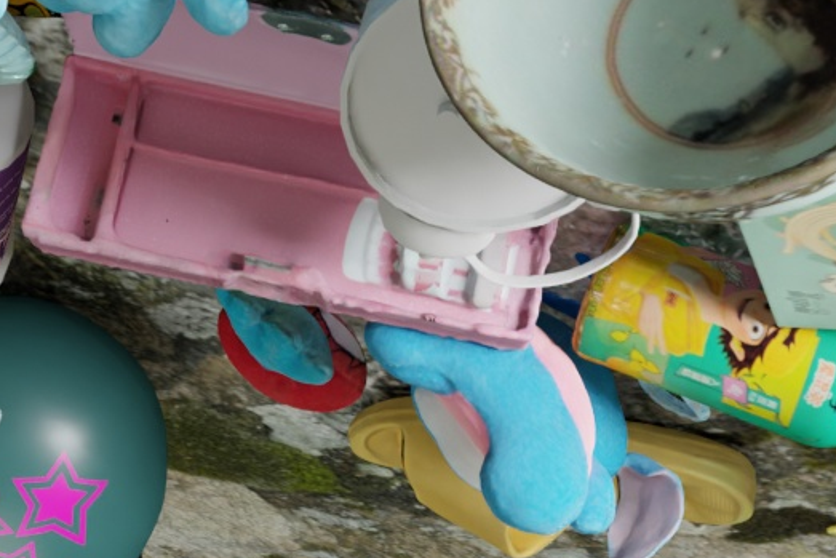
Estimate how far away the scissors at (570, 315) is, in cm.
75.5
